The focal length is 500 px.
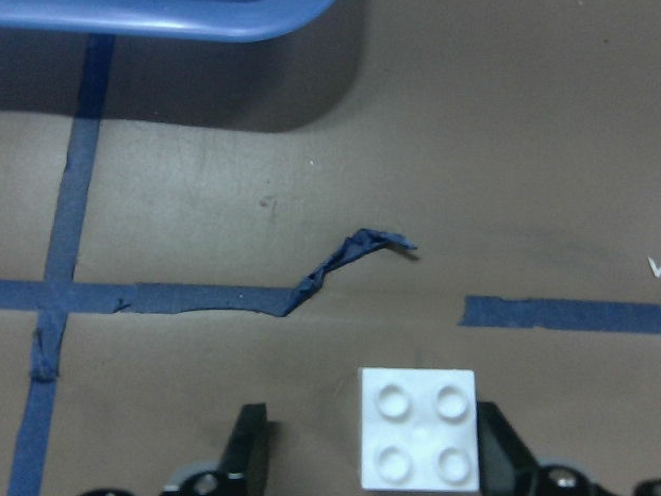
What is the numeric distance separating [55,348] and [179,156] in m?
0.077

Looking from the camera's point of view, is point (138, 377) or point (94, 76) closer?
point (138, 377)

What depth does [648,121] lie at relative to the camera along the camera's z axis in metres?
0.183

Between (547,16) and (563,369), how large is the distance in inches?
5.33

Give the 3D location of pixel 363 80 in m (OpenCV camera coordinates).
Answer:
(0.012, -0.063, 0.186)

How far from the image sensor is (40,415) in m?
0.157

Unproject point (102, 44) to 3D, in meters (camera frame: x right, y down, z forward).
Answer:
(-0.086, -0.077, 0.188)

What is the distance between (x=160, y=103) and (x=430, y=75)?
0.333 feet

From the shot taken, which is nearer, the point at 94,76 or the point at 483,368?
the point at 483,368

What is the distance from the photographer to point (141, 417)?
6.18 inches

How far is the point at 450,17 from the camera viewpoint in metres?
0.194

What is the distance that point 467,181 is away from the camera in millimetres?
177

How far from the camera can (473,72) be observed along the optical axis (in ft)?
0.616

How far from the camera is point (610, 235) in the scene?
172mm

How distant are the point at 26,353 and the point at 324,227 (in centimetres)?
10.7

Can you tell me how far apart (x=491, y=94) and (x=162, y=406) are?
15.9 centimetres

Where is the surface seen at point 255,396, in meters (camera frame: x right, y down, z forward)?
(-0.024, 0.048, 0.159)

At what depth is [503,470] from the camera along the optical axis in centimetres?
12.4

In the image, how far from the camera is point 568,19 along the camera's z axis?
0.636 ft

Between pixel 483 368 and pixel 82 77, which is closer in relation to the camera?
pixel 483 368

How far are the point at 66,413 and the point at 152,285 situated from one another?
48 mm
